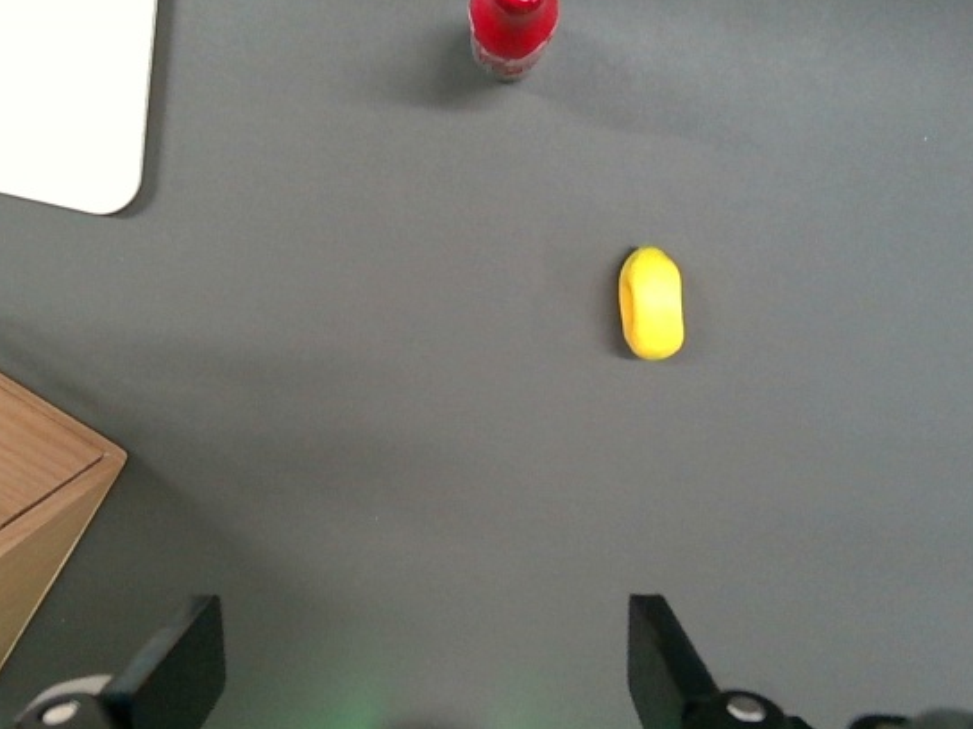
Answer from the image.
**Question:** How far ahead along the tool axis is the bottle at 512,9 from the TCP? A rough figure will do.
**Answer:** 21cm.

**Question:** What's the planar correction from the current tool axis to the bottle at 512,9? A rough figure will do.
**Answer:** 3cm right, then 21cm up.

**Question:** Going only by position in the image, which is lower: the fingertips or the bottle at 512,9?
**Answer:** The fingertips.

